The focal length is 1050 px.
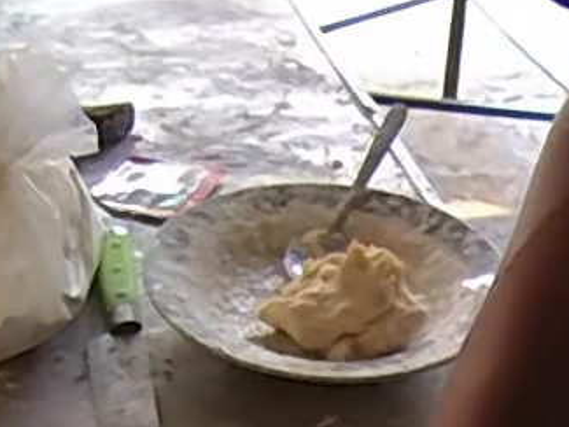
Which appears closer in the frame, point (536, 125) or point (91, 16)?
point (91, 16)

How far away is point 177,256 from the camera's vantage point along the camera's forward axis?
2.004 feet

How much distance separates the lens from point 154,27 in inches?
41.10

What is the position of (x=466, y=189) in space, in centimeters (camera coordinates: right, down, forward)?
(38.2, -5.0, 220.3)

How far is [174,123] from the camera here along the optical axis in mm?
850

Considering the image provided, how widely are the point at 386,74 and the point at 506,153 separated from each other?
1.417ft

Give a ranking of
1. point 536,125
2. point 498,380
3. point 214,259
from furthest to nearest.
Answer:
point 536,125
point 214,259
point 498,380

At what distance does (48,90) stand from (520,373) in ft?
0.781

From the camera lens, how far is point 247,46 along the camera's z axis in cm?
101.0

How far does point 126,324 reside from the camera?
583mm

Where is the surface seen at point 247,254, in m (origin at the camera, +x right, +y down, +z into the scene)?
(-0.023, 0.025, 0.648)

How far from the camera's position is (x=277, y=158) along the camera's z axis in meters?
0.811

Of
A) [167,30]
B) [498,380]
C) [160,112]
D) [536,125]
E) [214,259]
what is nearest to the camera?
[498,380]

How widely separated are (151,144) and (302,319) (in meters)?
0.305

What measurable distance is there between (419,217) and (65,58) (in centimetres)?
43.2

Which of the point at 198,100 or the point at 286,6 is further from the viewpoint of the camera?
the point at 286,6

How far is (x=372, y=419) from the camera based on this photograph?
536 mm

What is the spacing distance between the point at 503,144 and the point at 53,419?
79.20 inches

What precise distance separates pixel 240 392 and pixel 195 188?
0.234m

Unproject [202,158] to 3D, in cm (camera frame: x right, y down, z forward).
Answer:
(-6.3, -4.2, 80.7)

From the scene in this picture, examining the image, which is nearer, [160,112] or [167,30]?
[160,112]

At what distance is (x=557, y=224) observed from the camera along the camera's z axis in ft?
1.239

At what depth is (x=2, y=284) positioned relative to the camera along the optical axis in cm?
49.2
